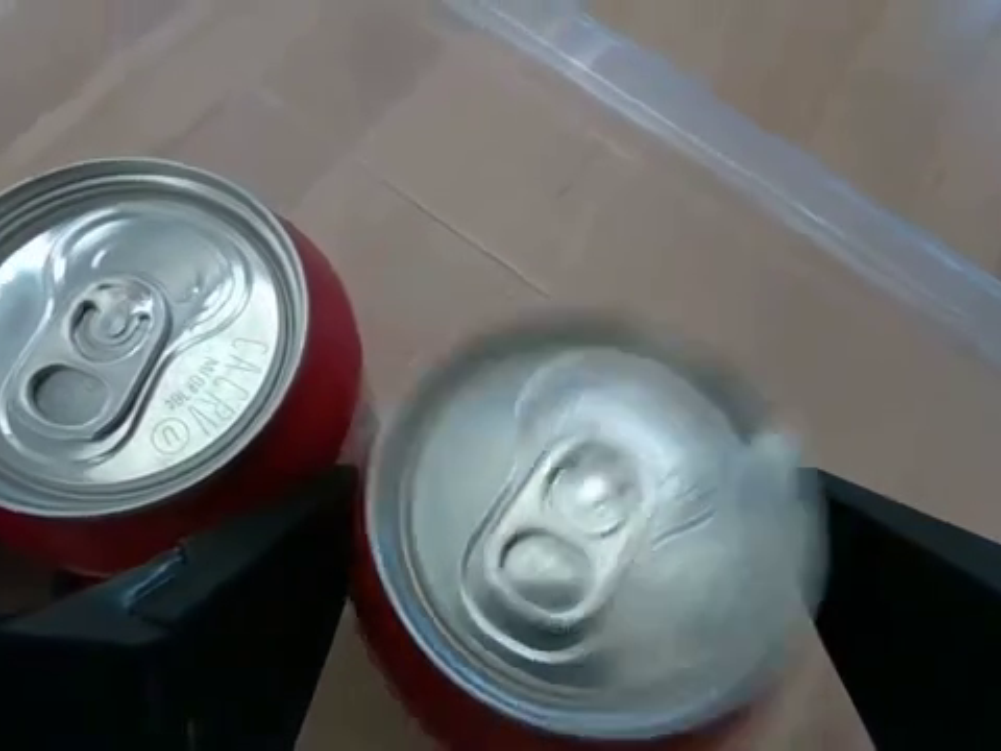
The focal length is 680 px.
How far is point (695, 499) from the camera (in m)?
0.081
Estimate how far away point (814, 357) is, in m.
0.238
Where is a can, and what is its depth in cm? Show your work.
Pixel: (589, 570)
Opposite edges: (357, 534), (818, 534)
Apparent size = 818 - 357 = 461 px
Actual size ~ 5.6 cm
Depth = focal length * actual size / apparent size = 680 * 5.6 / 461 = 8.3 cm
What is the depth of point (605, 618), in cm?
7.7
